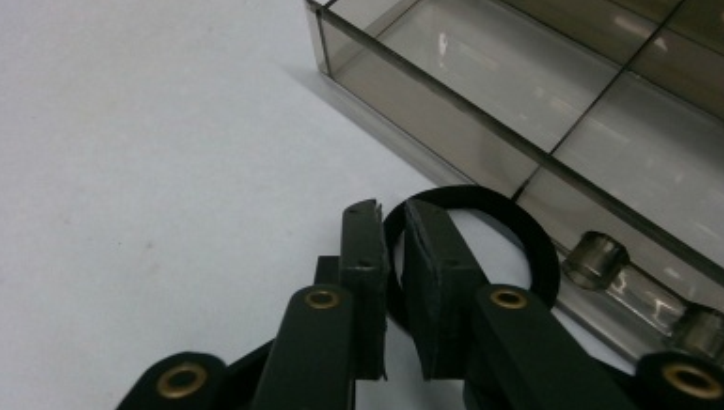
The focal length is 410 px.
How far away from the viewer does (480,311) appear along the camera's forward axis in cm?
6.3

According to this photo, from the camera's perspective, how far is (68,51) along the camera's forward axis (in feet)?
0.495

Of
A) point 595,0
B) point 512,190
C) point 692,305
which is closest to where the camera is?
point 692,305

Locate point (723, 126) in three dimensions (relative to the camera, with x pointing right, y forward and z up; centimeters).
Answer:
(11.1, 12.7, 2.4)

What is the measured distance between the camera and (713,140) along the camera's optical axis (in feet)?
0.411

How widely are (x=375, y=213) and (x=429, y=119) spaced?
0.037 meters

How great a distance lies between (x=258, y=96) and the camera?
0.453 ft

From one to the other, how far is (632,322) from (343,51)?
0.348 ft

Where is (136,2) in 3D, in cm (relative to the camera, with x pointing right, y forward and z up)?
(-9.0, 16.1, 8.1)

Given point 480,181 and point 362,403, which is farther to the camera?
point 480,181

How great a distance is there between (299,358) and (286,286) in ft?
0.192

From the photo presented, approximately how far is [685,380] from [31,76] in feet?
0.655

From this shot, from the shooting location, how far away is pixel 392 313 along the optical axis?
91 mm

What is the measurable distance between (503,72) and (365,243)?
0.093 meters

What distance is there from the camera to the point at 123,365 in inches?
4.05

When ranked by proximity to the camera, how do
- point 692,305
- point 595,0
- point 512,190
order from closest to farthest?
1. point 692,305
2. point 512,190
3. point 595,0

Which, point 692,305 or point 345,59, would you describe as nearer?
point 692,305

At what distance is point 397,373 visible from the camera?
100 mm

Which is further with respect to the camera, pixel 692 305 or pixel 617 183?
pixel 617 183

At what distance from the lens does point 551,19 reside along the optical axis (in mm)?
143

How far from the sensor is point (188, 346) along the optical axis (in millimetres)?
104

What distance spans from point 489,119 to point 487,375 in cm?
5.6

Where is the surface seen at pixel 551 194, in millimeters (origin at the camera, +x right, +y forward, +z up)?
(45, 96, 2)
